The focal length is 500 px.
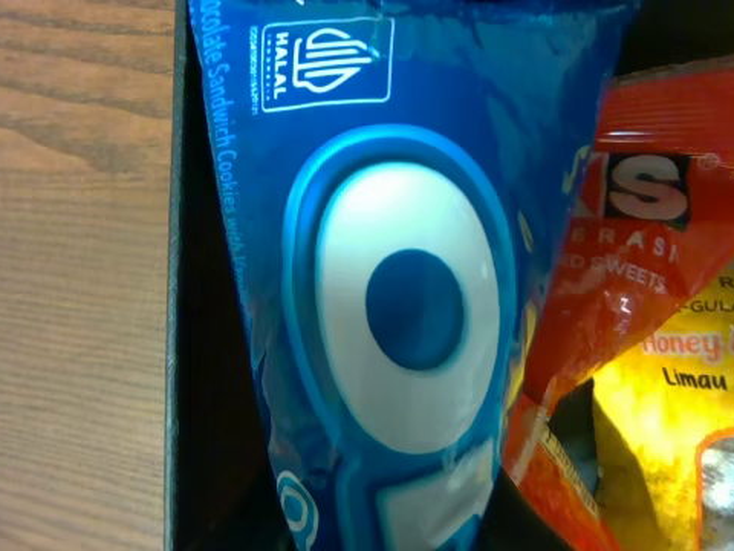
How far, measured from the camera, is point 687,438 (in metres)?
0.113

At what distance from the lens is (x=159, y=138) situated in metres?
0.171

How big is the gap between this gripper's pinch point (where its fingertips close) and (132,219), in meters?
0.131

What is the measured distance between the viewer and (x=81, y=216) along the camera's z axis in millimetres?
183

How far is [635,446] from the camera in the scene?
0.123m

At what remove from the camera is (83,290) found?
187 mm

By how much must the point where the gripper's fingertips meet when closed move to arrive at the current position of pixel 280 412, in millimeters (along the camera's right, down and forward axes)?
(-10, -19, -39)

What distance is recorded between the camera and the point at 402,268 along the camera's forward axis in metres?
0.049

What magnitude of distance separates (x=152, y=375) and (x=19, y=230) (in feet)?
0.250

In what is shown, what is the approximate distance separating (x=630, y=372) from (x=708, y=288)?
2.6cm

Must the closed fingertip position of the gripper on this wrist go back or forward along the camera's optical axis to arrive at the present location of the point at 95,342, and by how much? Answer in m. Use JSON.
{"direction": "forward", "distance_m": 0.095}

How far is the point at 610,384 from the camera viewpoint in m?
0.124

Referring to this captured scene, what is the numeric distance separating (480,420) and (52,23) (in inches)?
7.90

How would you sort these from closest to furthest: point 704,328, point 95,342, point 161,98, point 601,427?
point 704,328
point 601,427
point 161,98
point 95,342

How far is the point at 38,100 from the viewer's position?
179mm

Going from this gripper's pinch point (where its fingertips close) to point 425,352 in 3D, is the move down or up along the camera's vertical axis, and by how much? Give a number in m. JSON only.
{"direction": "up", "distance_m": 0.027}

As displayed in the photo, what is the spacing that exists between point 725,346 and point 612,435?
0.036 m

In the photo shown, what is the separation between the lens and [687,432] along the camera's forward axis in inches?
4.45

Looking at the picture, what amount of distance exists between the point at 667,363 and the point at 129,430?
0.607 feet

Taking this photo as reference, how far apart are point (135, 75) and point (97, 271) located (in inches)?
2.84

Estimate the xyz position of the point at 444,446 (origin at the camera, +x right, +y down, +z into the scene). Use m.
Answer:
(0.008, 0.018, 0.052)

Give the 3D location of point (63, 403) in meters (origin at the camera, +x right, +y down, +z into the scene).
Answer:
(-0.121, 0.051, 0.198)

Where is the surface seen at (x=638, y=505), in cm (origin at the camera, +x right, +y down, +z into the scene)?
(6.8, 5.8, 12.3)

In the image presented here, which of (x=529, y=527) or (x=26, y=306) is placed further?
(x=26, y=306)

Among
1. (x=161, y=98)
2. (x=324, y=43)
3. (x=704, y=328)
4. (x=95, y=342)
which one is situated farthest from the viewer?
(x=95, y=342)

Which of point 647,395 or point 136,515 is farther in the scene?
point 136,515

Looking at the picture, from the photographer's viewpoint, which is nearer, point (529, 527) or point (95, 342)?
point (529, 527)
